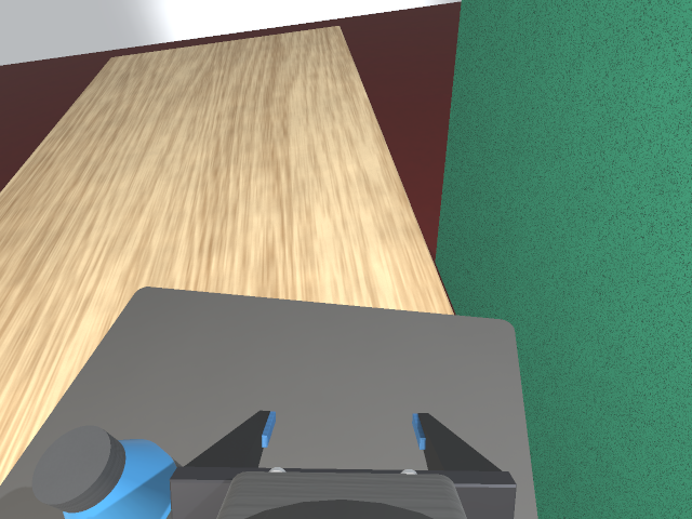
What's the as-the-crow-flies distance from the bottle at (105, 477) to the spot at (309, 197)?
Options: 0.365 m | 0.595 m | 0.969 m
0.365 m
Need the camera-distance difference: the spot at (625, 355) minus the bottle at (105, 477).
Options: 0.416 m | 0.099 m | 0.160 m | 0.258 m
0.416 m
Which would the camera see as farther away: the spot at (128, 381) or the spot at (344, 238)?
Options: the spot at (344, 238) | the spot at (128, 381)
the spot at (344, 238)
Find the distance between the spot at (124, 249) and the camera.
Options: 0.447 m | 0.283 m
0.447 m
Which is the far one, the spot at (481, 135) or the spot at (649, 408)?
Options: the spot at (481, 135) | the spot at (649, 408)
the spot at (481, 135)
From the viewpoint of this shot, is the spot at (309, 197) under 1 m away?
Options: No | Yes
Yes
